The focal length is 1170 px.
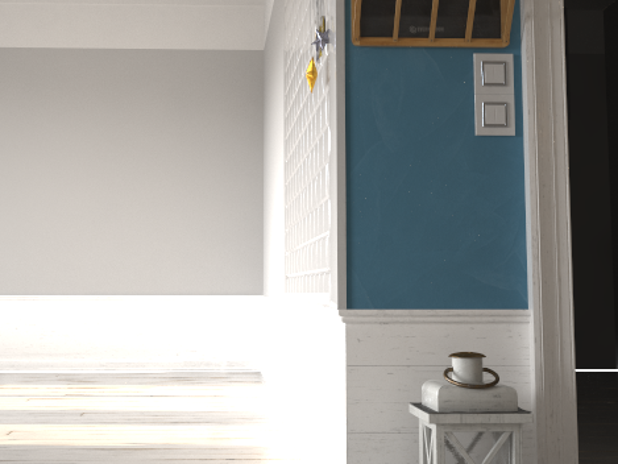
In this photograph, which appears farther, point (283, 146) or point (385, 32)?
point (283, 146)

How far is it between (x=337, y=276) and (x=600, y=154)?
22.1 ft

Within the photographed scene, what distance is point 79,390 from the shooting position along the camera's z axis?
7.56 metres

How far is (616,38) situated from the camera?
9555 millimetres

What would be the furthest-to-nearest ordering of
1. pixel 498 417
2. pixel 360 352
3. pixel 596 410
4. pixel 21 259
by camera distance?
pixel 21 259, pixel 596 410, pixel 360 352, pixel 498 417

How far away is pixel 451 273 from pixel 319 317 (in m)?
0.94

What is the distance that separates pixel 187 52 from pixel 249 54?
52 cm

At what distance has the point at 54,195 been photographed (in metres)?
9.44

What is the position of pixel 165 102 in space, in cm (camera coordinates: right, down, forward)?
(-119, -107, 955)

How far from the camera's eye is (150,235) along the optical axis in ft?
31.1

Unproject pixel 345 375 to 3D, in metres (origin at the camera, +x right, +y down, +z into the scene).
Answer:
(0.11, 0.42, 3.54)

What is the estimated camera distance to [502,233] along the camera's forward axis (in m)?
3.61

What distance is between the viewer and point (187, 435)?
17.4ft

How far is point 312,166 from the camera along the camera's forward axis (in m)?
4.41

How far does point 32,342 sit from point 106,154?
63.3 inches

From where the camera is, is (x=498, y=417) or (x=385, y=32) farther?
(x=385, y=32)

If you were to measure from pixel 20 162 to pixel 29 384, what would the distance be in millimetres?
2151

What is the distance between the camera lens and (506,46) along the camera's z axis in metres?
3.63

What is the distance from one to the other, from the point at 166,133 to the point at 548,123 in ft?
20.5

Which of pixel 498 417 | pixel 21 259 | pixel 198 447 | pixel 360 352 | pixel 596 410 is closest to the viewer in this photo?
pixel 498 417

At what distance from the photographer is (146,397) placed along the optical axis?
713cm

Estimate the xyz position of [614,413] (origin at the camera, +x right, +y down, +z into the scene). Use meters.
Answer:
(1.62, 0.95, 6.36)

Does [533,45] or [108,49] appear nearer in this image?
[533,45]
